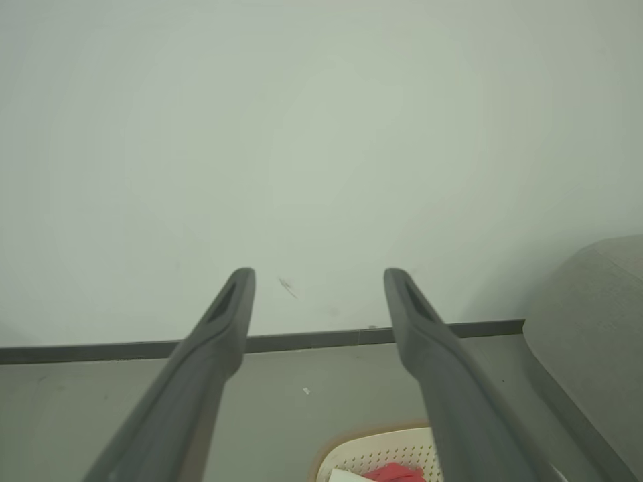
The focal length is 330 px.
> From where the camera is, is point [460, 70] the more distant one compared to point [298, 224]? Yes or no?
no
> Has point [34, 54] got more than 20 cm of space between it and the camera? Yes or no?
yes
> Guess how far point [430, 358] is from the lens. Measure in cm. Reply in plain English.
Point [430, 358] appears at a camera distance of 7.4 cm.
